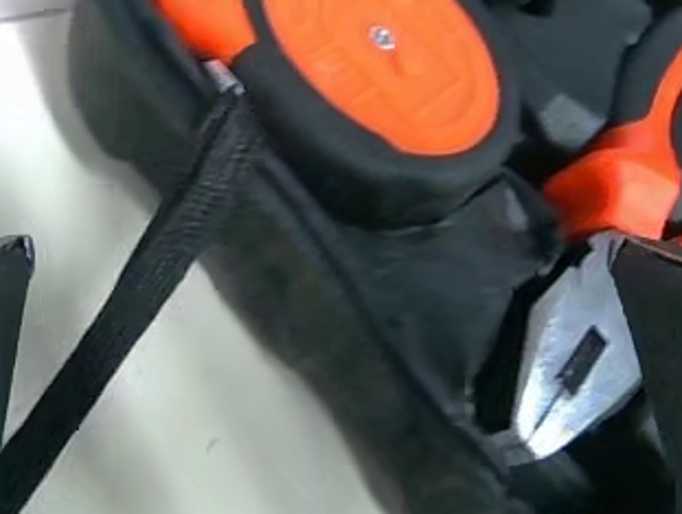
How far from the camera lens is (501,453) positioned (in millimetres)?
126

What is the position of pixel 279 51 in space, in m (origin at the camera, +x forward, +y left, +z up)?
(0.127, 0.009, 0.030)

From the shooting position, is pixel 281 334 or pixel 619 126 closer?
pixel 281 334

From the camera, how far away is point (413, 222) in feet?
0.450

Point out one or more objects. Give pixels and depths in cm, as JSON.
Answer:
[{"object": "black strap", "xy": [123, 317], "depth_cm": 10.6}, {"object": "tape measure", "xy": [376, 45], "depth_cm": 13.9}]

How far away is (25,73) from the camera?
146mm

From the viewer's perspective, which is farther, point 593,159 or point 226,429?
point 593,159

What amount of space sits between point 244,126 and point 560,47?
0.087 m

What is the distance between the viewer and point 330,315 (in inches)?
4.98

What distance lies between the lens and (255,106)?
124mm

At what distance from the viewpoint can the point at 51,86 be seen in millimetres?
147

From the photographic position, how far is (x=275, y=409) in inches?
5.42

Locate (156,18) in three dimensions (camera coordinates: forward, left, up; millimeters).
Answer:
(124, 27, 35)

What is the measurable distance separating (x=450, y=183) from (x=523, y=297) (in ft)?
0.078

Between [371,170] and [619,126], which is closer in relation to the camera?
[371,170]

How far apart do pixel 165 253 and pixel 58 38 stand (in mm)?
64

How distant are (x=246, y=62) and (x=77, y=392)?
52 millimetres

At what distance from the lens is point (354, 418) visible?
0.445 feet
